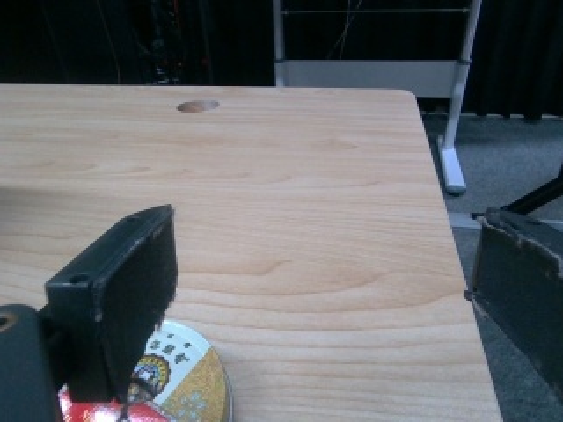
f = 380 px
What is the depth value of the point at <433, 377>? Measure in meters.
0.147 m

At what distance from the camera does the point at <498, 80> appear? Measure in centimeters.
180.8 cm

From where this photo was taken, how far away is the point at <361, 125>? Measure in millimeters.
372 mm

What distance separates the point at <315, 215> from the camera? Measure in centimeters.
24.4 cm

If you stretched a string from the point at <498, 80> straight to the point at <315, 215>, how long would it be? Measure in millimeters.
1971 mm

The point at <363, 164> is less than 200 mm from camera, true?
No

